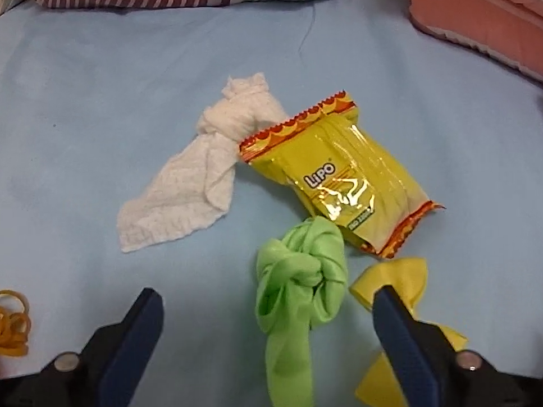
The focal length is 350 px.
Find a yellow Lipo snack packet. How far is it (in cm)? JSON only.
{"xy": [343, 181], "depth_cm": 14.9}
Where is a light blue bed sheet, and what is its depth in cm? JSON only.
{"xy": [96, 93], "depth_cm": 22.3}
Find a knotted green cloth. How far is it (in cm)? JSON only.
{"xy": [301, 282], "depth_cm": 12.3}
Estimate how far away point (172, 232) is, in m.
0.157
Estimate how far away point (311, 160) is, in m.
0.153
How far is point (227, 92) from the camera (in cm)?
18.7
